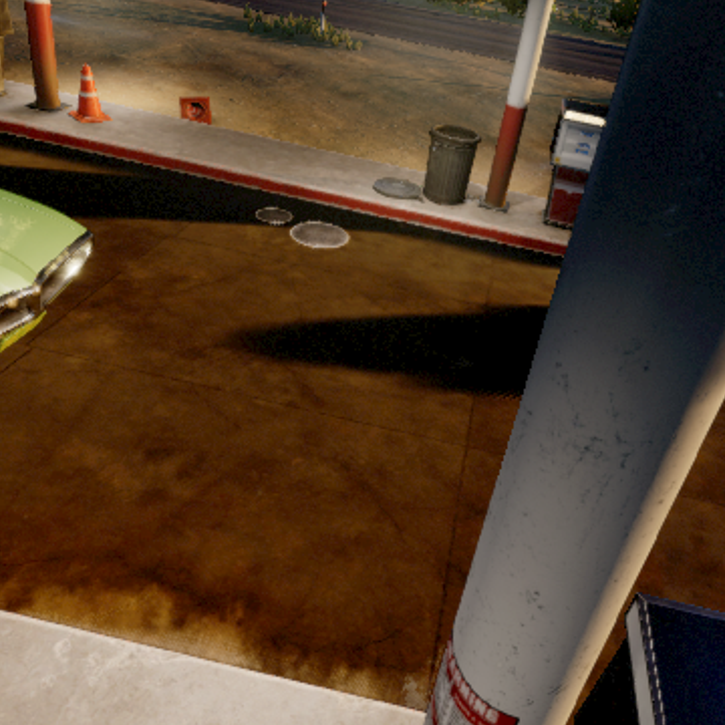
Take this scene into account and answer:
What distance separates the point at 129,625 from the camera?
366 centimetres

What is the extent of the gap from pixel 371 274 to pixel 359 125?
204 inches

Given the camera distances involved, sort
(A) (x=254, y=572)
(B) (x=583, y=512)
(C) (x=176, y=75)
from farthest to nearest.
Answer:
1. (C) (x=176, y=75)
2. (A) (x=254, y=572)
3. (B) (x=583, y=512)

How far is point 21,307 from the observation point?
4.62m

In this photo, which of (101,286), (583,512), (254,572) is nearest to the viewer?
(583,512)

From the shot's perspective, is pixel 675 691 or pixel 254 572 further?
pixel 254 572

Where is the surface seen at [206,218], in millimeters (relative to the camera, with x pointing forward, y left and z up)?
(7470, 1727, 1670)

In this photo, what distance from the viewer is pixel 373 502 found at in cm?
441

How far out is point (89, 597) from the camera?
12.4 feet

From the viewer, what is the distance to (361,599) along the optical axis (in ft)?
12.7

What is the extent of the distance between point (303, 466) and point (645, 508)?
12.4ft

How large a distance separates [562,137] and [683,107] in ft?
24.4

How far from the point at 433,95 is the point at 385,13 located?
10.5 m

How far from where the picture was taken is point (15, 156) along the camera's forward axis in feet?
26.9

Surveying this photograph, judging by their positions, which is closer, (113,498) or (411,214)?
(113,498)

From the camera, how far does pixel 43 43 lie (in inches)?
339

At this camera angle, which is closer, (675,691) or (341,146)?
(675,691)

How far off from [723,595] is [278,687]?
9.12ft

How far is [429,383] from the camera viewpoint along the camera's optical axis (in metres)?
5.47

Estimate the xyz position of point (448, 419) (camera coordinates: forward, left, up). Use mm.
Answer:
(5123, -699, -429)

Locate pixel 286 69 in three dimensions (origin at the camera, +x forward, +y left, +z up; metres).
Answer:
(13.11, 1.55, 6.15)

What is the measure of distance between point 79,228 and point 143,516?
2336 millimetres

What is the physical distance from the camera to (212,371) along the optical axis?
5.32m
